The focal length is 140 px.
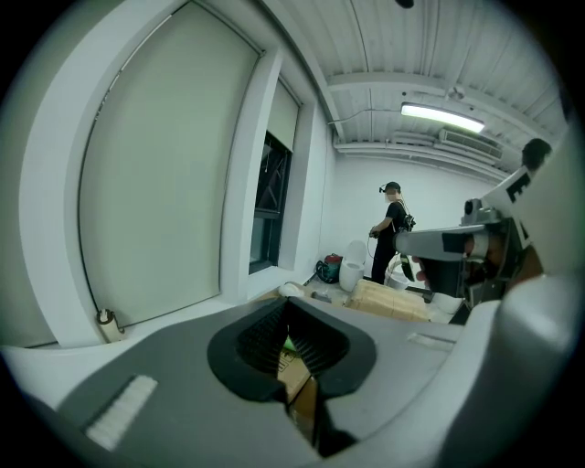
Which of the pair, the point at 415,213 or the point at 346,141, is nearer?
the point at 415,213

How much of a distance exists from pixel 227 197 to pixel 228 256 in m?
0.392

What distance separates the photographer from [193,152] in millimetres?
610

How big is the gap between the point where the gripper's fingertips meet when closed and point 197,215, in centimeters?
83.3

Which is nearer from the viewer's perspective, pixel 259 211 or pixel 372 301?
pixel 372 301

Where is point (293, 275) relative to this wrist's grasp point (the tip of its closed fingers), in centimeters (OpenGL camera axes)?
(4.8, -47.7, -155.9)

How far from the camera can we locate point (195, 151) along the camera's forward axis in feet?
2.023

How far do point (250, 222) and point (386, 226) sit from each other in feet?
5.190

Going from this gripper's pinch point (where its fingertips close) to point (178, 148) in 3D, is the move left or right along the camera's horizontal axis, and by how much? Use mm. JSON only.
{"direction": "left", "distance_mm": 583}

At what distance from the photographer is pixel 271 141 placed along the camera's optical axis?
4.202 feet

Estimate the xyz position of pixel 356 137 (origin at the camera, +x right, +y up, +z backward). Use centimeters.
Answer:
(141.4, 200.2, -238.0)

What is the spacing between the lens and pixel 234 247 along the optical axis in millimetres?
846

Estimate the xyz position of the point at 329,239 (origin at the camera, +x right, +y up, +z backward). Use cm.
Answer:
(83.9, -14.5, -281.5)

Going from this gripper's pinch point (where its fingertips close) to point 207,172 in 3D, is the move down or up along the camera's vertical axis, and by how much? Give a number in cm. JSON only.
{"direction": "up", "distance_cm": 41.8}

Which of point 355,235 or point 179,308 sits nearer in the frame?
point 179,308

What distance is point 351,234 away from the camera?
262.4 centimetres

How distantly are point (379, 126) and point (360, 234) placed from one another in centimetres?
208.0

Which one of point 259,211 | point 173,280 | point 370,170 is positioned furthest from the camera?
point 370,170

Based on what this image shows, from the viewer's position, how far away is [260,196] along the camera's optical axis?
1672 mm

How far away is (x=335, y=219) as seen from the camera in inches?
107.97

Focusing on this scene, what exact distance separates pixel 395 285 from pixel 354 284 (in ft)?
2.149

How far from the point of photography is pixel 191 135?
570mm

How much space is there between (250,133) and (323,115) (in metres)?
1.667

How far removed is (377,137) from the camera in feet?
7.114

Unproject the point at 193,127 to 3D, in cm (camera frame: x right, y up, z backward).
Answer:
(-53.2, 58.7, -56.0)

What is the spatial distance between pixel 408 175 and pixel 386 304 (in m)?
2.715

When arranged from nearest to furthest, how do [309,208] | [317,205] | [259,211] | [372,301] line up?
1. [372,301]
2. [259,211]
3. [309,208]
4. [317,205]
